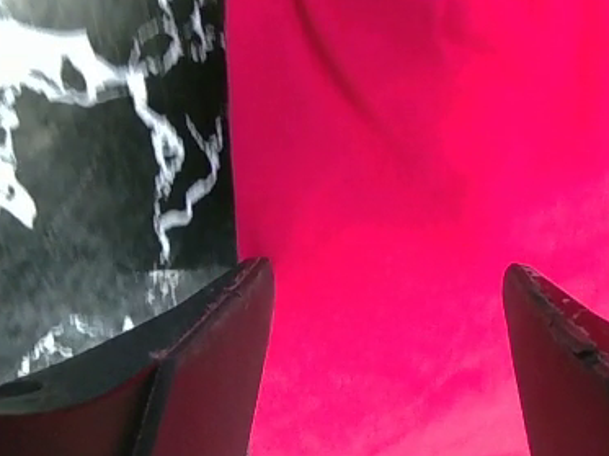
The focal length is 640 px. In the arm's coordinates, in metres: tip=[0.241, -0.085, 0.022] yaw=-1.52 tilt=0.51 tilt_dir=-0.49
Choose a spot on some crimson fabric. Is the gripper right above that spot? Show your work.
Crimson fabric: pixel (595, 43)
Going straight down, the gripper lands at: (372, 250)
Gap right in the image ~ 0.055 m
Gap up in the image ~ 0.050 m
Image right, in the arm's axes = (cos(yaw), sin(yaw)) = (cos(-1.52), sin(-1.52)) = (0.051, -0.999)
Image up, in the arm's axes = (-sin(yaw), cos(yaw)) = (0.999, 0.051)
Move = gap right * image right + gap up * image up = 0.055 * (0.051, -0.999) + 0.050 * (0.999, 0.051) = (0.053, -0.052) m
Goal = tip + move = (0.241, -0.085) + (0.053, -0.052) = (0.294, -0.137) m
Length of the move = sqrt(0.053**2 + (-0.052)**2) = 0.074 m
Lined up (within 0.02 m)? 0.074 >= 0.02, so no
